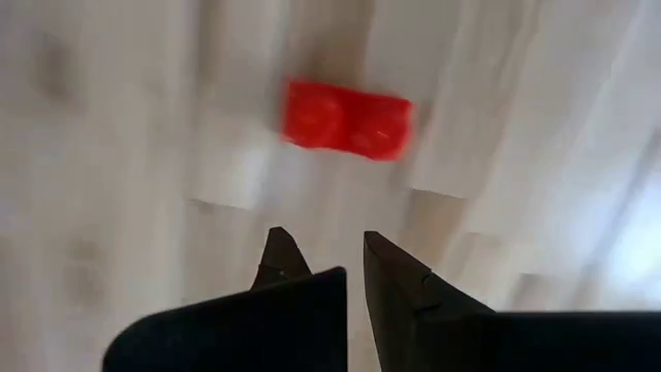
[request] What's the distance from my viewpoint to the point at [98, 38]? Roughly is fine.
[reply] 16 cm
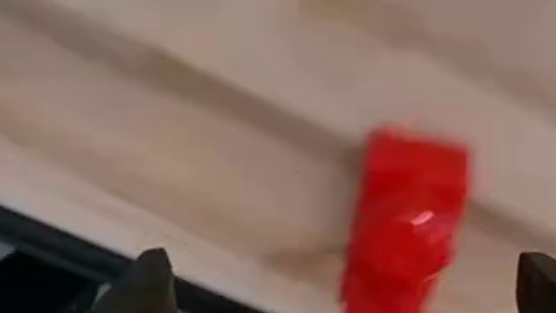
[request] What's the distance from my viewpoint to the point at [508, 206]? Roughly is fine.
[reply] 18 cm
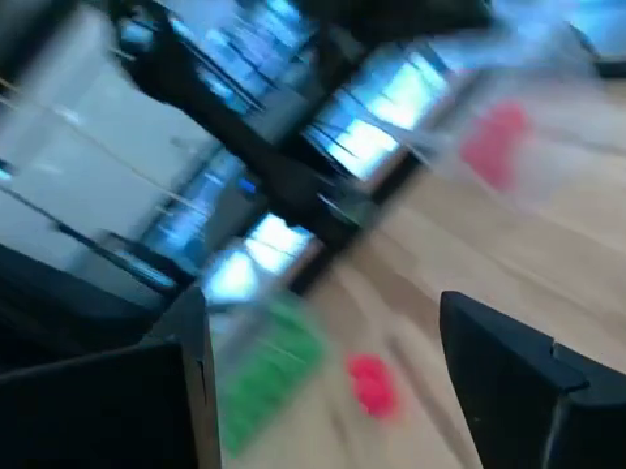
[request] What's the distance from my viewpoint to the point at [44, 64]? Roughly is fine.
[reply] 291 cm
